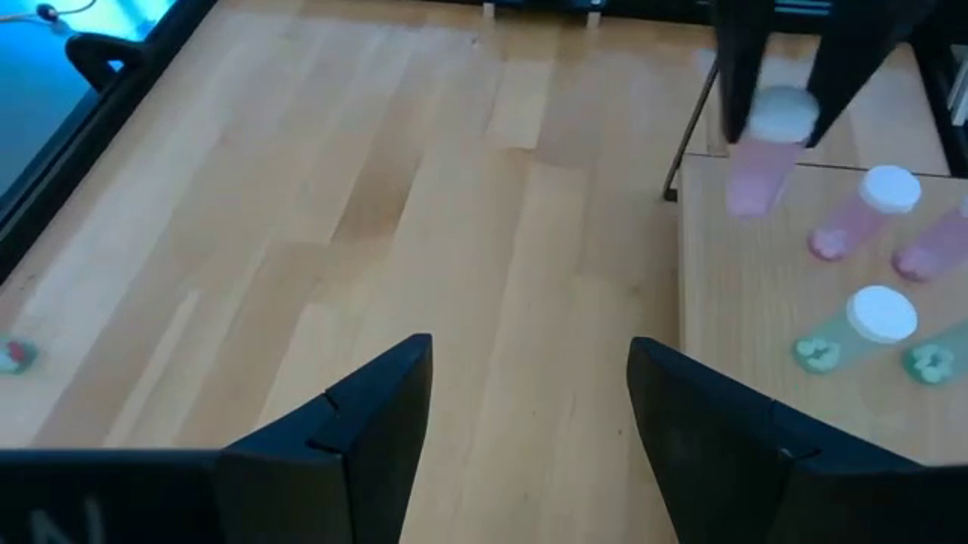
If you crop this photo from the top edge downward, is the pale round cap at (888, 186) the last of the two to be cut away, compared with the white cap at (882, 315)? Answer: no
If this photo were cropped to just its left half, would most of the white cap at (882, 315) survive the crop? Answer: no
